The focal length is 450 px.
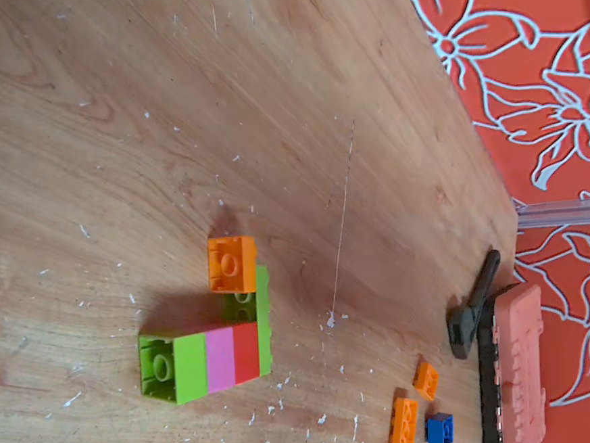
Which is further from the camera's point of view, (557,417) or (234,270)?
(557,417)

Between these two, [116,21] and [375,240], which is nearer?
[116,21]

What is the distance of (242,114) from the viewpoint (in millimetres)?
325

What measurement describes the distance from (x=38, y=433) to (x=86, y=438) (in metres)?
0.023

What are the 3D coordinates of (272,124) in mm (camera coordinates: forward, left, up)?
(348, 14, 65)

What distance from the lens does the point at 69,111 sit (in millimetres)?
238

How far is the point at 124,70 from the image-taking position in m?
0.262

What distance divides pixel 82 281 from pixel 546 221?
93.3 cm

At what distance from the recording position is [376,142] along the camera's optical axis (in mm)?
461

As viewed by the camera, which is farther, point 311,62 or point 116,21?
point 311,62

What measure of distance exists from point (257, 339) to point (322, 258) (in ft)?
0.408

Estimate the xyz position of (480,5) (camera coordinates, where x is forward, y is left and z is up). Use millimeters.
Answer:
(568, -229, 244)

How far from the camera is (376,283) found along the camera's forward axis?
0.444m

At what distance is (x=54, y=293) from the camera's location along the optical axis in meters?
0.222

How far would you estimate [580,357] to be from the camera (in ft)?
2.546

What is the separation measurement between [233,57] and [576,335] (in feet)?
2.636

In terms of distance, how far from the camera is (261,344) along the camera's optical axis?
0.273 m
